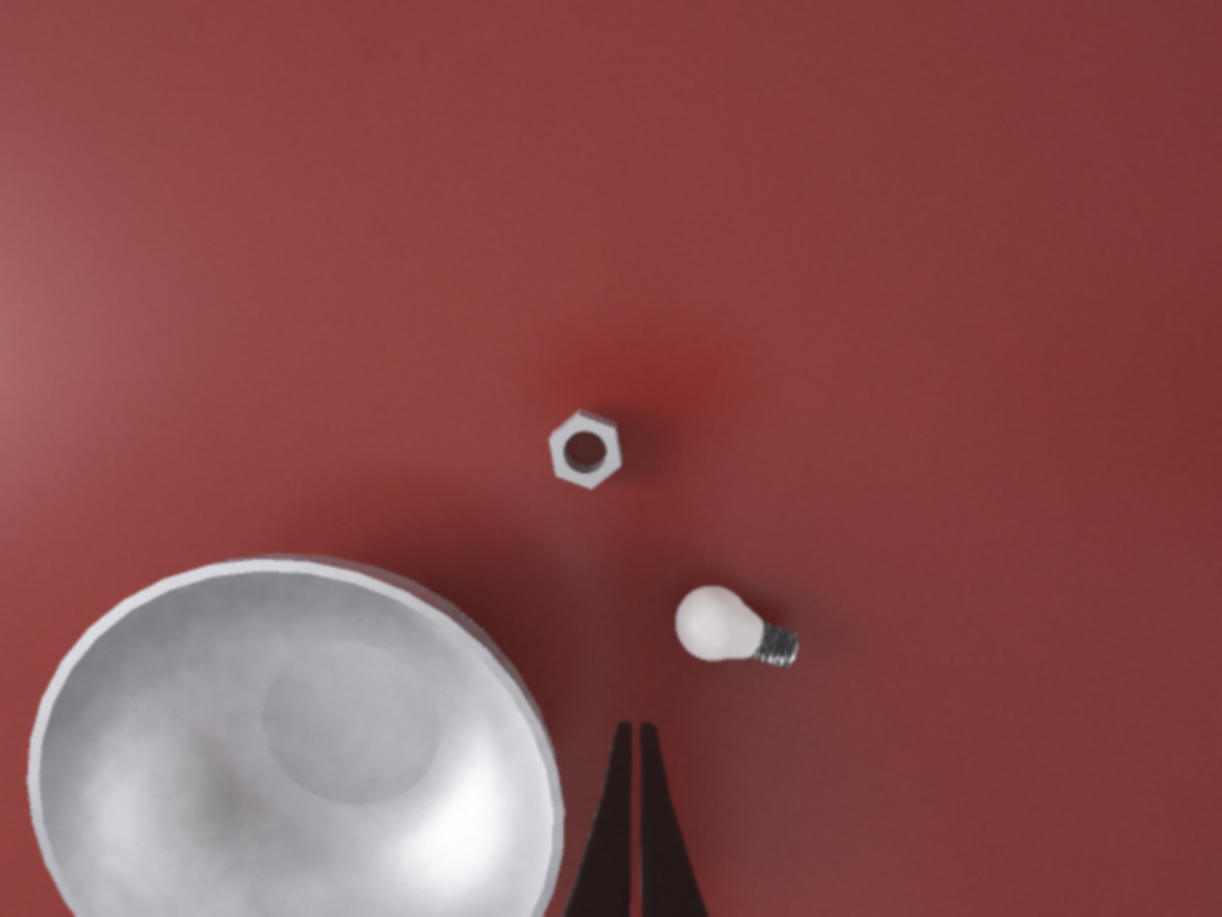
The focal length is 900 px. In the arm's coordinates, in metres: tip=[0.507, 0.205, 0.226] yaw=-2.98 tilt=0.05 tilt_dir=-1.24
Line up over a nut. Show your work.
Nut: pixel (569, 465)
Going straight down, the gripper lands at: (640, 492)
Error right in the picture ~ -0.021 m
Error up in the picture ~ 0.010 m
Picture right, in the arm's axes = (cos(yaw), sin(yaw)) = (cos(-2.98), sin(-2.98)) = (-0.987, -0.161)
Picture up, in the arm's axes = (-sin(yaw), cos(yaw)) = (0.161, -0.987)
Move = error right * picture right + error up * picture up = -0.021 * (-0.987, -0.161) + 0.010 * (0.161, -0.987) = (0.022, -0.006) m
Target = tip + move = (0.507, 0.205) + (0.022, -0.006) = (0.529, 0.199) m
Length of the move = sqrt(0.022**2 + (-0.006)**2) = 0.023 m
Already lined up (within 0.02 m)? 0.023 >= 0.02, so no
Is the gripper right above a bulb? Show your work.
Bulb: pixel (730, 629)
Going straight down, the gripper lands at: (640, 492)
Error right in the picture ~ 0.027 m
Error up in the picture ~ -0.035 m
Picture right, in the arm's axes = (cos(yaw), sin(yaw)) = (cos(-2.98), sin(-2.98)) = (-0.987, -0.161)
Picture up, in the arm's axes = (-sin(yaw), cos(yaw)) = (0.161, -0.987)
Move = error right * picture right + error up * picture up = 0.027 * (-0.987, -0.161) + (-0.035) * (0.161, -0.987) = (-0.032, 0.030) m
Target = tip + move = (0.507, 0.205) + (-0.032, 0.030) = (0.475, 0.235) m
Length of the move = sqrt((-0.032)**2 + 0.030**2) = 0.044 m
Lined up (within 0.02 m)? 0.044 >= 0.02, so no
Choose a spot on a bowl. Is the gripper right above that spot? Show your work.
Bowl: pixel (293, 753)
Going straight down, the gripper lands at: (640, 492)
Error right in the picture ~ -0.112 m
Error up in the picture ~ -0.087 m
Picture right, in the arm's axes = (cos(yaw), sin(yaw)) = (cos(-2.98), sin(-2.98)) = (-0.987, -0.161)
Picture up, in the arm's axes = (-sin(yaw), cos(yaw)) = (0.161, -0.987)
Move = error right * picture right + error up * picture up = -0.112 * (-0.987, -0.161) + (-0.087) * (0.161, -0.987) = (0.097, 0.104) m
Target = tip + move = (0.507, 0.205) + (0.097, 0.104) = (0.604, 0.309) m
Length of the move = sqrt(0.097**2 + 0.104**2) = 0.142 m
Lined up (within 0.02 m)? 0.142 >= 0.02, so no
